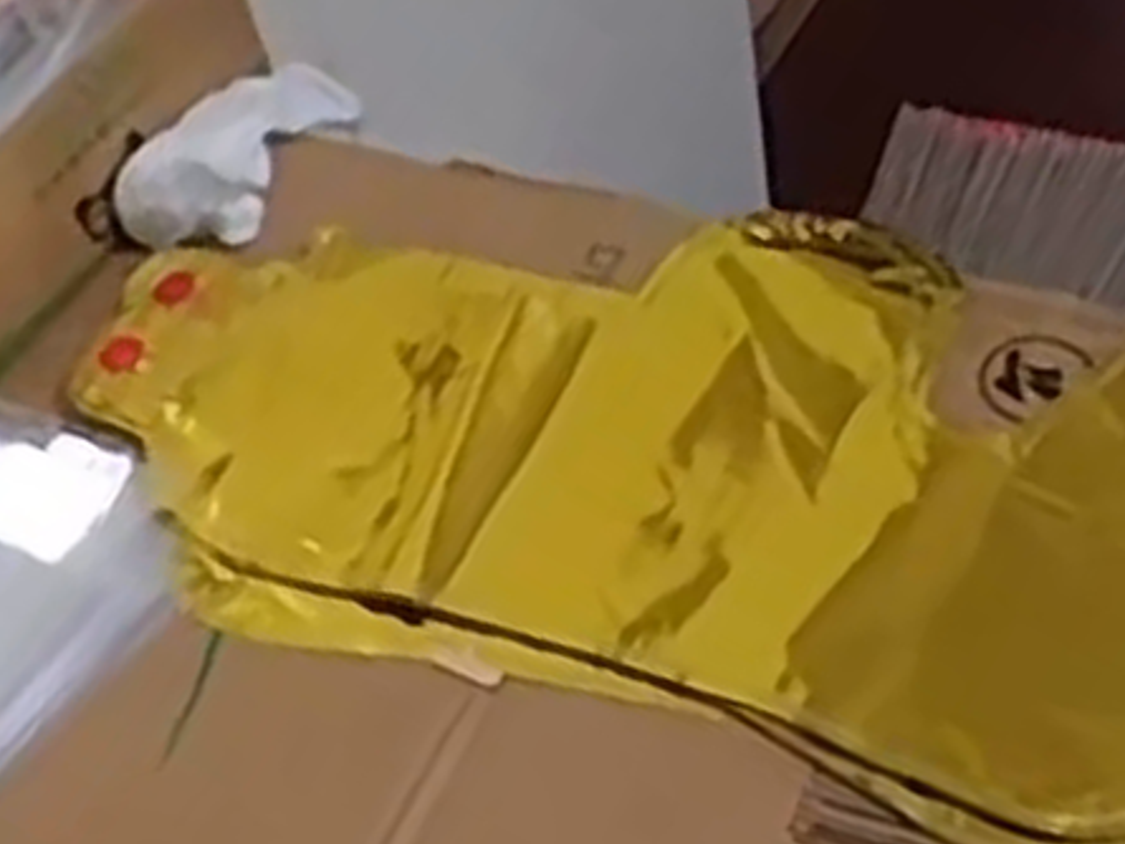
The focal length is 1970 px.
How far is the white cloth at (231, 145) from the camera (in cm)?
71.9
